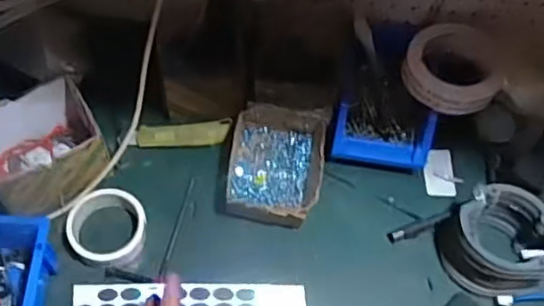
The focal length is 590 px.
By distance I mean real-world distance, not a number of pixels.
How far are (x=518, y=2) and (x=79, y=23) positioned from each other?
548 millimetres

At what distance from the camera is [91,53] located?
79.9 centimetres

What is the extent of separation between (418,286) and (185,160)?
317 mm

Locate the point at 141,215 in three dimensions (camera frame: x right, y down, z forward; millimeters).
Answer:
(-157, 75, 694)

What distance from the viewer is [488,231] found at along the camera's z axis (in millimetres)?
750

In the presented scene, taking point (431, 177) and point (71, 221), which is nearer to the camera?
point (71, 221)

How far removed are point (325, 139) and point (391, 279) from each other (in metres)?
0.184

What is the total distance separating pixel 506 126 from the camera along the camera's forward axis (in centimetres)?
75.3

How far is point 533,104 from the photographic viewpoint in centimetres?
70.1

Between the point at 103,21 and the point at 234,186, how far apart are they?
0.295 meters

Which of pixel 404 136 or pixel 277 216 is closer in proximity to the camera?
pixel 277 216

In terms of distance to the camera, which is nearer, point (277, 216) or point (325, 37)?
point (277, 216)

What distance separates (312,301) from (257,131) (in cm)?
22.6

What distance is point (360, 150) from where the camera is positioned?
2.480 ft

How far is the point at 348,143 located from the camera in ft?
2.473

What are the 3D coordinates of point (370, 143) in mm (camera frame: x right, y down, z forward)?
(118, -11, 758)

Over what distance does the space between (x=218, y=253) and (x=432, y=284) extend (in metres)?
0.250

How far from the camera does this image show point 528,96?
696 millimetres

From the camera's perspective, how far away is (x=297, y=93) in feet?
2.468

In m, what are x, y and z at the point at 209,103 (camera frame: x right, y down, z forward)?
(-0.084, -0.063, 0.770)

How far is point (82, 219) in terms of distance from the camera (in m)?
0.691
